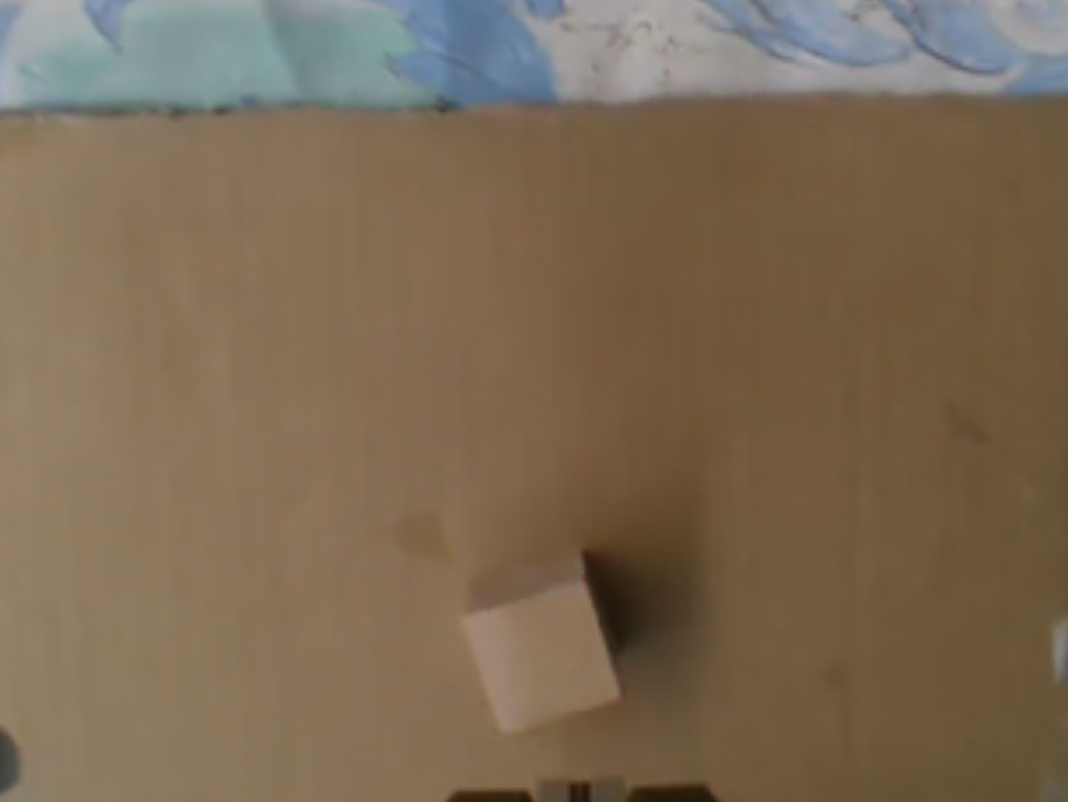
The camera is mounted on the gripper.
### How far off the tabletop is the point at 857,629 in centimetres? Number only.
0.0

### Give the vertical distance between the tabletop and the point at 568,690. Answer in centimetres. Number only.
3.0

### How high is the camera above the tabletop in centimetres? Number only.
38.5

